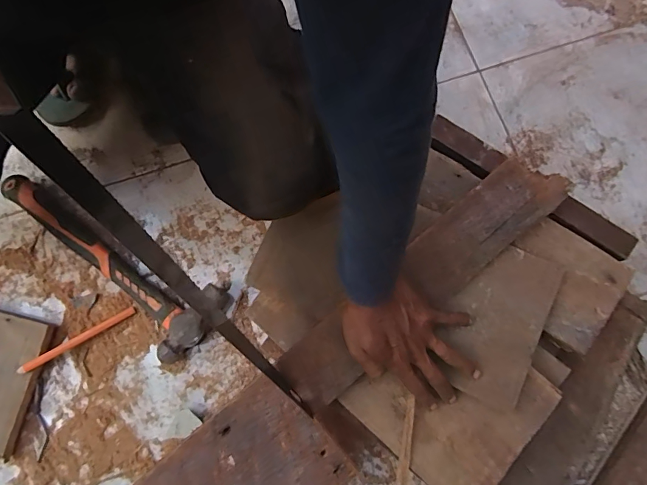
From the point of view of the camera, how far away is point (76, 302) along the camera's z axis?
1.857 feet

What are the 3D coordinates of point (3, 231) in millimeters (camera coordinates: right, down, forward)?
(-474, -16, 586)

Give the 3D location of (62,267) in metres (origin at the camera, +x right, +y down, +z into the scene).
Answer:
(-0.378, 0.036, 0.577)

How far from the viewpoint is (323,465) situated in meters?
0.447

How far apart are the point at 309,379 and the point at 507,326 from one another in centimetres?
24.2

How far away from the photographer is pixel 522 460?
1.700 feet

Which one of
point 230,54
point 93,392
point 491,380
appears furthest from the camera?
point 93,392

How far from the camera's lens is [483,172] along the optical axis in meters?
0.545

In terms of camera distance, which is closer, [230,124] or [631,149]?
[230,124]

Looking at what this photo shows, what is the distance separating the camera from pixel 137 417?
1.776ft

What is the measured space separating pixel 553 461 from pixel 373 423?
0.772 ft

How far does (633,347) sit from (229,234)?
58.0 cm

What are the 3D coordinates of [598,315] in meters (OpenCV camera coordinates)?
(0.334, 0.088, 0.505)

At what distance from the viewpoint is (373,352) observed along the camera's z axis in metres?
0.433

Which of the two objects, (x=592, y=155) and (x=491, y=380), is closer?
(x=491, y=380)

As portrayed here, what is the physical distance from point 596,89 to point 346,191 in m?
0.549

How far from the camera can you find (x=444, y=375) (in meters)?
0.464

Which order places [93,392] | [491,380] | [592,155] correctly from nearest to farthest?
[491,380] < [93,392] < [592,155]

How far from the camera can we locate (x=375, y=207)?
0.335 metres

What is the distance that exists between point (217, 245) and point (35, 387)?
12.11 inches

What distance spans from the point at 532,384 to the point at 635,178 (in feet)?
1.194

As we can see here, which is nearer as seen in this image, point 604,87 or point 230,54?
point 230,54

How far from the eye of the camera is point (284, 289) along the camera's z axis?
0.496 metres
